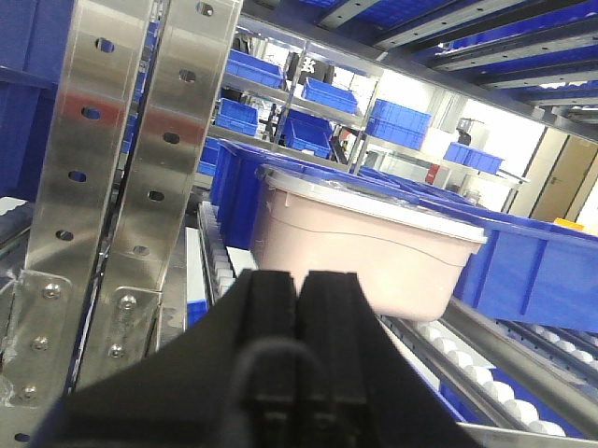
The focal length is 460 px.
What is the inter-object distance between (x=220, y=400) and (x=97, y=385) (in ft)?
0.057

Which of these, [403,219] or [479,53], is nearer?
[403,219]

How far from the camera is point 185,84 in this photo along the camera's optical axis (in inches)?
13.73

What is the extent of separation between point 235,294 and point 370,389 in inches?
1.63

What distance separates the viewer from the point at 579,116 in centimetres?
135.0

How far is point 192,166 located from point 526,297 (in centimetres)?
70.1

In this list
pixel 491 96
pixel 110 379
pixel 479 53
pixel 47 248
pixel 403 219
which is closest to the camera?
pixel 110 379

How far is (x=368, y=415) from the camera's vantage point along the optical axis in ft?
0.223

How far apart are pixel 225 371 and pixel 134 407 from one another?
17 millimetres

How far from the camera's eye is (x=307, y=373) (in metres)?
0.078

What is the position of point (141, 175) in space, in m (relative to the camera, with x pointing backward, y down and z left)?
(-0.363, -0.020, 0.116)

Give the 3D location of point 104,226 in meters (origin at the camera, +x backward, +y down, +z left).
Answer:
(-0.364, 0.019, 0.146)

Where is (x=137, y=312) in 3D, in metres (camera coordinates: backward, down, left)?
(-0.403, 0.097, 0.132)

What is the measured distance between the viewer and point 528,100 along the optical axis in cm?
127.1

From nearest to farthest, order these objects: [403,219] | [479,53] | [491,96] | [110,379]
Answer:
1. [110,379]
2. [403,219]
3. [479,53]
4. [491,96]

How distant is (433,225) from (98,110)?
42.8 centimetres

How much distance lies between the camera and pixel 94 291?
0.386m

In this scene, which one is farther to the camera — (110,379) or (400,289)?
(400,289)

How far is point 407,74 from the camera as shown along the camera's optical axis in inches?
46.58

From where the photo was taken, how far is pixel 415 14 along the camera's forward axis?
0.943 meters

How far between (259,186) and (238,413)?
67.0 cm

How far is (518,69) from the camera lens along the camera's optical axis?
3.538 feet
